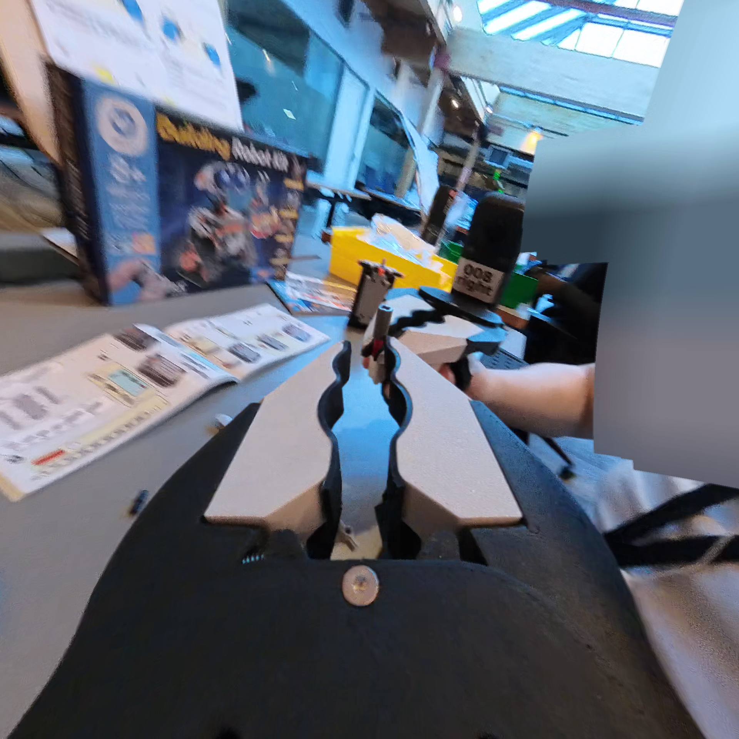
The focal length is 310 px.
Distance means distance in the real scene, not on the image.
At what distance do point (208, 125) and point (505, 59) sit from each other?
22.325 ft

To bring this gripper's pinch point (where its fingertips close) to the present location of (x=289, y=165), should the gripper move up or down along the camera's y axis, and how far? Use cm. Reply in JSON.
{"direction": "up", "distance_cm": 31.3}

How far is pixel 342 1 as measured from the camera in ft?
15.179

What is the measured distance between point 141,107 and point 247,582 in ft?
1.469

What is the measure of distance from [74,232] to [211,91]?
33.9 centimetres

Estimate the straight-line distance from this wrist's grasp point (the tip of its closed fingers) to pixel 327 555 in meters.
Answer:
0.163

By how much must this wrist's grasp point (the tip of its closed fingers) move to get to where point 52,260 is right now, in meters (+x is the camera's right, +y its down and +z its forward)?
(-0.439, -0.137, 0.278)

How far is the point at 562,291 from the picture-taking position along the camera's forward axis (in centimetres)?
105.2

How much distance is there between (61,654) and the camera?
147 mm

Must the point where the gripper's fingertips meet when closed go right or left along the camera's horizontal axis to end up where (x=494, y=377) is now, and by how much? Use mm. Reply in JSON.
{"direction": "right", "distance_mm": 144}

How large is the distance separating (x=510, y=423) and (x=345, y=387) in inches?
8.28

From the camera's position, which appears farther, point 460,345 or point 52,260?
point 52,260

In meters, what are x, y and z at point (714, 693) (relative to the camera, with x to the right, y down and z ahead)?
(0.179, 0.168, 0.161)

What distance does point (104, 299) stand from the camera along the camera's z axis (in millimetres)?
375

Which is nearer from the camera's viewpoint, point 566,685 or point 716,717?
point 566,685

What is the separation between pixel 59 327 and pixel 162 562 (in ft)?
1.320

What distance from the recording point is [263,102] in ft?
14.679

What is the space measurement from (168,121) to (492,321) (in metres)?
0.400

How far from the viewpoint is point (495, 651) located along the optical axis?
43 mm

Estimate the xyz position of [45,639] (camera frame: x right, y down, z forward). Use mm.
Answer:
(-156, 130, 150)

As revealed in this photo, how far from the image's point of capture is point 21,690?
13.6 cm

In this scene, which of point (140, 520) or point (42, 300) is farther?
point (42, 300)

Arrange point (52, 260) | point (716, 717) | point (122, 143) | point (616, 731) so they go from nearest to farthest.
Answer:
point (616, 731)
point (716, 717)
point (122, 143)
point (52, 260)

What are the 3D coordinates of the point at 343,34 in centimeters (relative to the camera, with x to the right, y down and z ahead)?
(-41.8, -530.5, 491.5)

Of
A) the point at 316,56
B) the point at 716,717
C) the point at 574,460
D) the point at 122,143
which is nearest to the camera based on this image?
the point at 716,717

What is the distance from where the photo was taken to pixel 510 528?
0.062 m

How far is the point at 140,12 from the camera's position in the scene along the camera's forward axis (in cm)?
39.3
